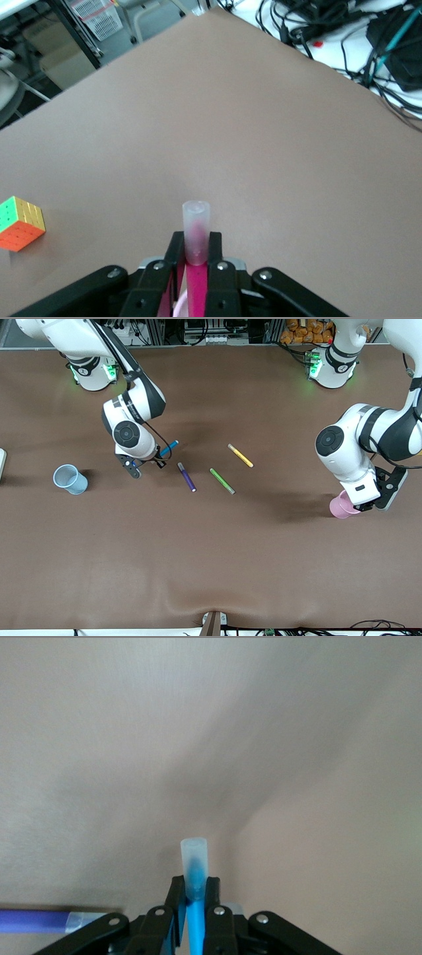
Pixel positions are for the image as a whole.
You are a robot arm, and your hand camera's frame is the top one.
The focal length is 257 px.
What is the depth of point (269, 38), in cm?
59.9
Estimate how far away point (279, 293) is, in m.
0.098
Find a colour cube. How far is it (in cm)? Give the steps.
Location: (21, 222)
Opposite edges: (22, 199), (22, 248)
Apparent span = 248 - 199 = 49 px
True span ≈ 8.6 cm
Depth = focal length · true span / apparent span = 257 · 8.6 / 49 = 45.1 cm
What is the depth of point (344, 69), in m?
0.499
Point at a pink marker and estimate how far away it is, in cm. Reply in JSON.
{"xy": [196, 232], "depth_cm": 14.4}
